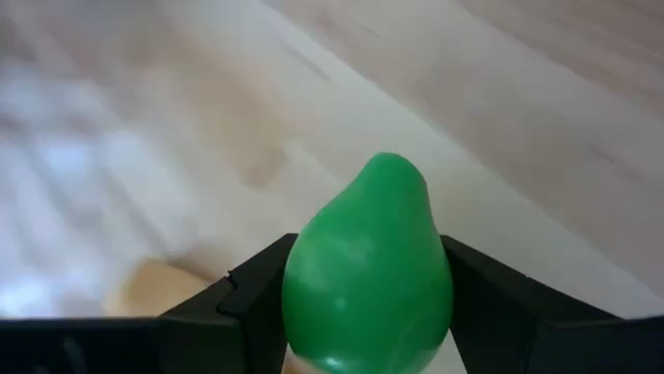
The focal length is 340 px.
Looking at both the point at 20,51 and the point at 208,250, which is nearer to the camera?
the point at 208,250

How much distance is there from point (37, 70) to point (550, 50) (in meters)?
0.428

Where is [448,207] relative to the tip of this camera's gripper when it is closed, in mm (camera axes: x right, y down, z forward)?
(41, -11, 41)

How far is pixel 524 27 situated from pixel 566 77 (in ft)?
0.085

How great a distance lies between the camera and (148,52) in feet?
0.800

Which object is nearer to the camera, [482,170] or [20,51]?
[482,170]

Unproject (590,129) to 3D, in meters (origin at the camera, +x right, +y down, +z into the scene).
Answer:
(0.095, -0.022, 0.124)

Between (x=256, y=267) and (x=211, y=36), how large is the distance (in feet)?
0.610

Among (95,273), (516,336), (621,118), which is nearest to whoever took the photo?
(516,336)

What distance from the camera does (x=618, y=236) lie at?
0.122 metres

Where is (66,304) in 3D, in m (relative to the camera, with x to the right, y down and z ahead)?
(-0.268, 0.117, 0.332)

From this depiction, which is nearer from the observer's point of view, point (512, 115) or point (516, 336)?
point (516, 336)

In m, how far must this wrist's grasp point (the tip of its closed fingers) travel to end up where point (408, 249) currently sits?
0.033

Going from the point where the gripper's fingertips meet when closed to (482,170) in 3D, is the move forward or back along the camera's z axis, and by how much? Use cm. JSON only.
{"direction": "forward", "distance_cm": 3.3}

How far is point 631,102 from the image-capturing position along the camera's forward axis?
11.8 centimetres

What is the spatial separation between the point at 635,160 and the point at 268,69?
0.570ft

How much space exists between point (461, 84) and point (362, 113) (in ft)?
0.155

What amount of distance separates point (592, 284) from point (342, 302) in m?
0.111

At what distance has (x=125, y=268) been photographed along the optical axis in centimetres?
27.8

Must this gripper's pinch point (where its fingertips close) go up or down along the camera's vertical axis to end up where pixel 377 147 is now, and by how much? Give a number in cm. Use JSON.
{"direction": "up", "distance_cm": 3.9}

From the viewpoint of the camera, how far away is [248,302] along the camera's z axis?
64 millimetres

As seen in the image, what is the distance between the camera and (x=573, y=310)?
0.197 feet

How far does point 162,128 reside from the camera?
0.794 ft

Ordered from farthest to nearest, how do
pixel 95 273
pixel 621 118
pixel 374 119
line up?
pixel 95 273 → pixel 374 119 → pixel 621 118

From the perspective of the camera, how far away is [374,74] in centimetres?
16.3

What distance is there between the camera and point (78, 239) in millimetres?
312

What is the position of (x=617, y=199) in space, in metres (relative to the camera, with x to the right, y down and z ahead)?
(0.104, 0.004, 0.121)
